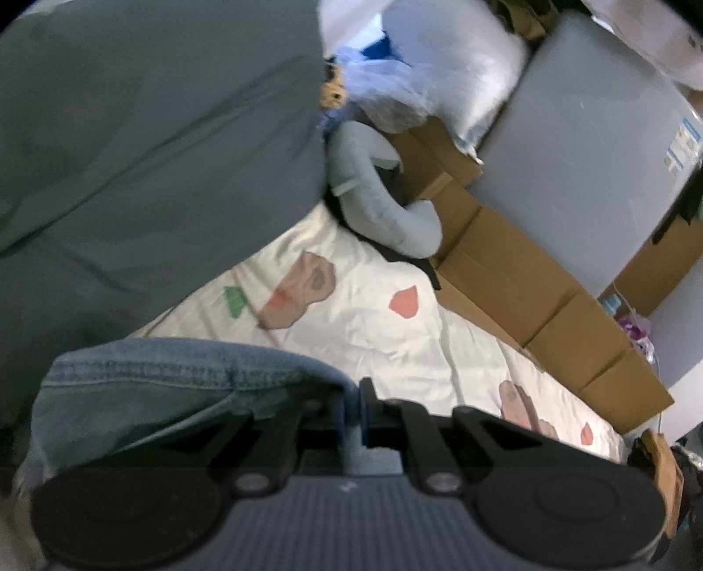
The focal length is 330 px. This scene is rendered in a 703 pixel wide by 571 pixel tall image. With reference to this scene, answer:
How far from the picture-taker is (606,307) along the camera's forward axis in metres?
0.664

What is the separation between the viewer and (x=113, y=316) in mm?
299

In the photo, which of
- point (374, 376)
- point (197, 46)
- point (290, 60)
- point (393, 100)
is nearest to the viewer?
point (197, 46)

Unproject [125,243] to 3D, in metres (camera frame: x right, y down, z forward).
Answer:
(-0.236, -0.067, 0.281)

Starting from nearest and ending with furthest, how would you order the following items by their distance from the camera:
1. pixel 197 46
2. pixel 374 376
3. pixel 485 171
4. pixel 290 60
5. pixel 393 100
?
pixel 197 46 → pixel 290 60 → pixel 374 376 → pixel 393 100 → pixel 485 171

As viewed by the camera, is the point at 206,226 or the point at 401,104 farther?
the point at 401,104

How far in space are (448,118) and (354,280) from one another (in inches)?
15.63

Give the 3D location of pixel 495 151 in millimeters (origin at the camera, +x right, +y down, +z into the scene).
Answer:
(336, -358, 635)

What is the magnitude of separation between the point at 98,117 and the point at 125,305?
0.209 m

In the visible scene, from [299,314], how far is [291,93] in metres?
0.323

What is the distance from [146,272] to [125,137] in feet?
0.517

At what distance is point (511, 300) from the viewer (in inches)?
28.56

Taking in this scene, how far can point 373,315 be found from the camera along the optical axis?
1.713 ft

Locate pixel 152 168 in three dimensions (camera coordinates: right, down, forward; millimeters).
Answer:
(-201, -141, 267)

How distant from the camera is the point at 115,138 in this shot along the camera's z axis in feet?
0.696

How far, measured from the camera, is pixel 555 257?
66.3 cm

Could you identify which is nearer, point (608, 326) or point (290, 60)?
point (290, 60)

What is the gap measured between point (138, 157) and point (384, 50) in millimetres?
664

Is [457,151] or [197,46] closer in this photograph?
[197,46]

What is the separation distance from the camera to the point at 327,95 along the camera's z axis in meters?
0.492

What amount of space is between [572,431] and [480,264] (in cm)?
46.2

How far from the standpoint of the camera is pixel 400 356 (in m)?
0.514

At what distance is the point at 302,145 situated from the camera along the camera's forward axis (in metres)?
0.447
